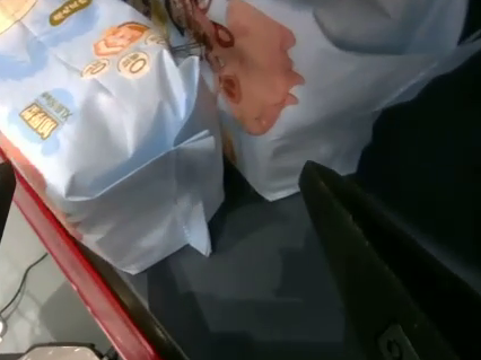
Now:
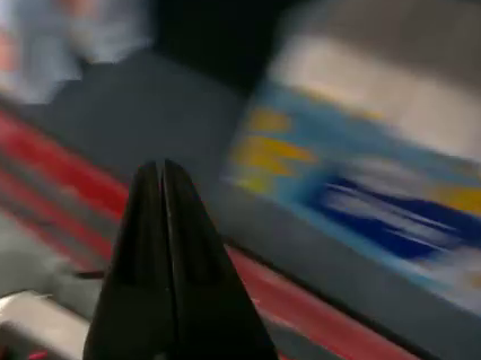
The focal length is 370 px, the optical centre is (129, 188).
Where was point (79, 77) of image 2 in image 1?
hidden
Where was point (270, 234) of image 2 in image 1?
out of view
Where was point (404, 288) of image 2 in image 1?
out of view
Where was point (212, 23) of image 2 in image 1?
out of view
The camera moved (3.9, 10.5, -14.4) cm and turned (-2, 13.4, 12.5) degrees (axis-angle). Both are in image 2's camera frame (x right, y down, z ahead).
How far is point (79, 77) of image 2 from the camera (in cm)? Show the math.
In image 1: hidden, so can't triangulate
Depth ≈ 35.5 cm
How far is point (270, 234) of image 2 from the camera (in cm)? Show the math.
In image 1: out of view, so can't triangulate
Depth ≈ 28.9 cm
